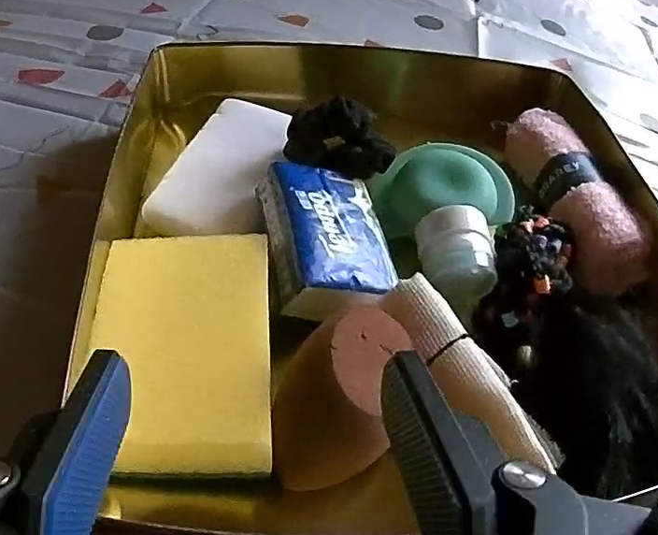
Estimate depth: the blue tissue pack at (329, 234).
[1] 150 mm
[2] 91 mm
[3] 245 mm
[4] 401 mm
[3] 245 mm
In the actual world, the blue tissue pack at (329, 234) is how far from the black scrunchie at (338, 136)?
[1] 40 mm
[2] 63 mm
[2] 63 mm
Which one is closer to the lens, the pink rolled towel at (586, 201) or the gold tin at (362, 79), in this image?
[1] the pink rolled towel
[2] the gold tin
[1] the pink rolled towel
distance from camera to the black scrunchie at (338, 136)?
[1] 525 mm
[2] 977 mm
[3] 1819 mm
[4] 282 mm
[4] 282 mm
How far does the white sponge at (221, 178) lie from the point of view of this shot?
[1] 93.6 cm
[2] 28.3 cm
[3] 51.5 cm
[2] 28.3 cm
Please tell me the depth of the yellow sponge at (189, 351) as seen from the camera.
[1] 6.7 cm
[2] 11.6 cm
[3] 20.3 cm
[3] 20.3 cm
